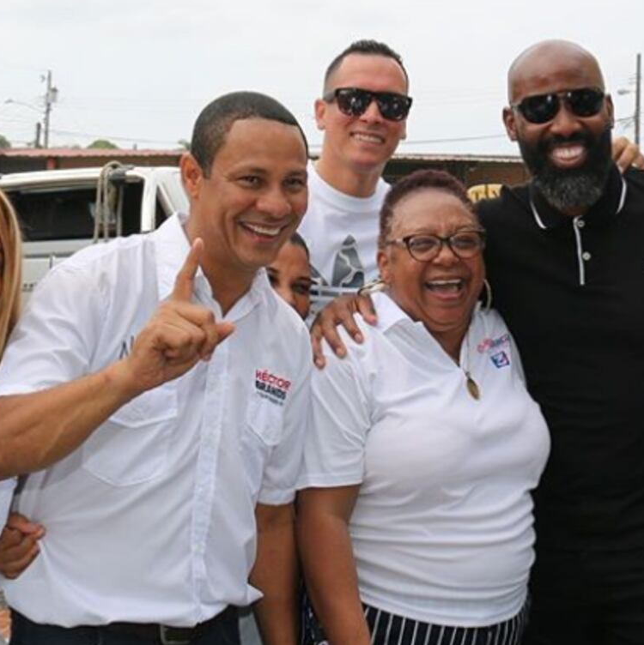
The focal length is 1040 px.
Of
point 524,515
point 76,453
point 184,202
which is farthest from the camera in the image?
point 184,202

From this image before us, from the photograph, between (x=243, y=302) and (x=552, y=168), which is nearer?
(x=243, y=302)

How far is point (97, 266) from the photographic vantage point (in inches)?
98.6

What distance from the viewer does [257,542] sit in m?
2.90

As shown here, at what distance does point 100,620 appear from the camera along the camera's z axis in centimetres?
246

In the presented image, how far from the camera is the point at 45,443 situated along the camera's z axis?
7.43 ft

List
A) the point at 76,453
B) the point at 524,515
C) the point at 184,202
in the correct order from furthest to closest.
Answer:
the point at 184,202 → the point at 524,515 → the point at 76,453

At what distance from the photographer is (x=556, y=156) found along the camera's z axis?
323cm

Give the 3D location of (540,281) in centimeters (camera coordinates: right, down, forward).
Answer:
(68, -13, 323)

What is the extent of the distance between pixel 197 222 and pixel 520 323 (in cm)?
113

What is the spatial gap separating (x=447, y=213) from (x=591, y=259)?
0.52m

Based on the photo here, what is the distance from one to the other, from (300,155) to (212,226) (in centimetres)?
28

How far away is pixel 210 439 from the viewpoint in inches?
101

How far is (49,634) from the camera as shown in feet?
8.24

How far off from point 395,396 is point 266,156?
0.79 metres

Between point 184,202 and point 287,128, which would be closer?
point 287,128

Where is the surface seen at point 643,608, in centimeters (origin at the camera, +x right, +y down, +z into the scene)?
(94, 84, 305)

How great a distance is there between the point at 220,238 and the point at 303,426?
1.95ft

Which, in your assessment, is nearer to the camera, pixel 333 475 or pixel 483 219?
pixel 333 475

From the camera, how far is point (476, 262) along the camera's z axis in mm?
3014

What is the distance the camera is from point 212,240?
261cm

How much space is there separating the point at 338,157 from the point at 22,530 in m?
2.04

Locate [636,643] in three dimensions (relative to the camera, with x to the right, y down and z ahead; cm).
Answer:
(93, 95, 307)
